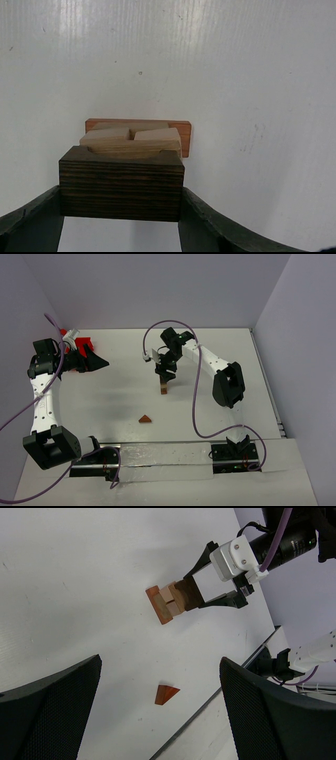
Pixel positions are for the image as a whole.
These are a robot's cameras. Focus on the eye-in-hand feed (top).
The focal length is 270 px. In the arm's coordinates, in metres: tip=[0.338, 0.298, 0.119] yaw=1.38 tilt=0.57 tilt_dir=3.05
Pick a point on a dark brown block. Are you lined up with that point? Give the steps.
Dark brown block: pixel (121, 191)
Spot straight below the gripper: (120, 191)
Offset right in the image ≈ 0.003 m
Offset up in the image ≈ 0.008 m
Image right, in the arm's axes = (cos(yaw), sin(yaw)) = (cos(1.38), sin(1.38)) = (0.190, 0.982)
Image up, in the arm's axes = (-sin(yaw), cos(yaw)) = (-0.982, 0.190)
Move = offset right × image right + offset up × image up = 0.003 × (0.190, 0.982) + 0.008 × (-0.982, 0.190) = (-0.007, 0.004) m
New position = tip + move = (0.338, 0.298) + (-0.007, 0.004) = (0.331, 0.302) m
Distance to move = √((-0.007)² + 0.004²) = 0.008 m
Lined up (within 0.02 m)? 0.008 < 0.02, so yes
